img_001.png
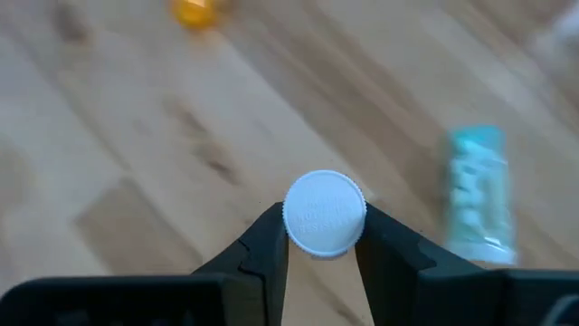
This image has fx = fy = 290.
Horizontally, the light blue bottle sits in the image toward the right.
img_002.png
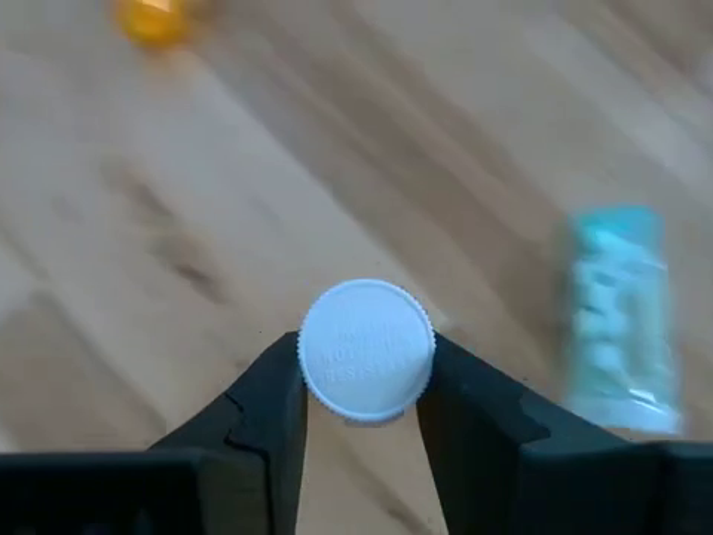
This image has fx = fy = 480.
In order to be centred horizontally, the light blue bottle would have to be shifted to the left.
